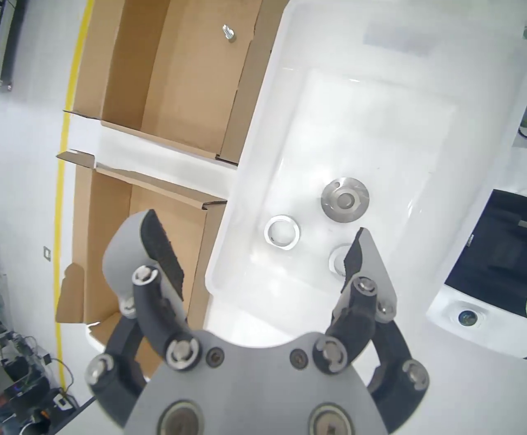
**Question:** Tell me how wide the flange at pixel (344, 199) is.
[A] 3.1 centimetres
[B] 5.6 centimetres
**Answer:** [B] 5.6 centimetres

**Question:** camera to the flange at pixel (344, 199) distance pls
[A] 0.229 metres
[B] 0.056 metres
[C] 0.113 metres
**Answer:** [A] 0.229 metres

